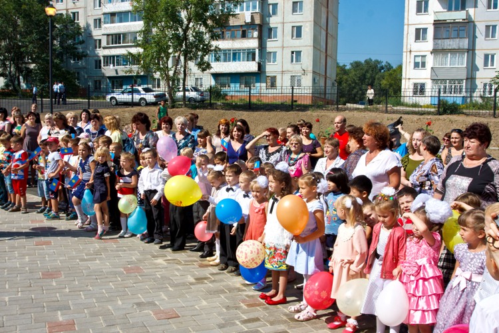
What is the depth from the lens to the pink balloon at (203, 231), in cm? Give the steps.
Opposite edges: (203, 220), (203, 241)
Real size across the view ≈ 32.3 cm
Size in pixels = 241 - 220 = 21 px
Focal length ≈ 490 px
Distance from the camera = focal length * real size / size in pixels = 490 * 32.3 / 21 = 753.7 cm
